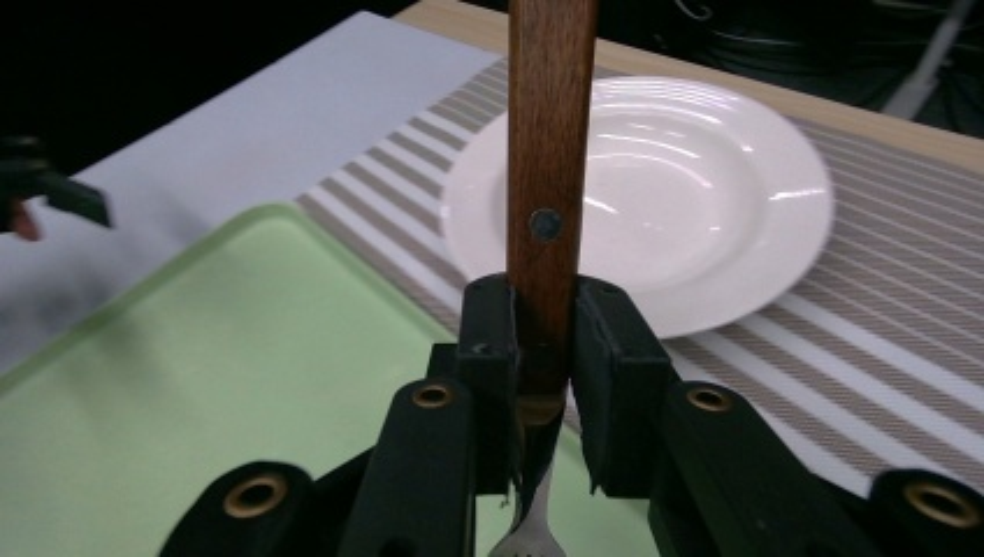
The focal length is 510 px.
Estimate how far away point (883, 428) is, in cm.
21.6
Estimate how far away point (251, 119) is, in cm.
47.5
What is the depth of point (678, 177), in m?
0.32
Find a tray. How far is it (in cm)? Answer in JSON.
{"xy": [240, 365], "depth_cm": 29.6}
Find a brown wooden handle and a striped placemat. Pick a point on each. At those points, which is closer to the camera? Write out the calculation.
Brown wooden handle: at (551, 24), depth ≈ 7.7 cm
Striped placemat: at (852, 360), depth ≈ 23.6 cm
Compare the depths: 7.7 < 23.6
Answer: brown wooden handle
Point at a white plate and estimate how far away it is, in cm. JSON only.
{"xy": [708, 191], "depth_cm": 30.3}
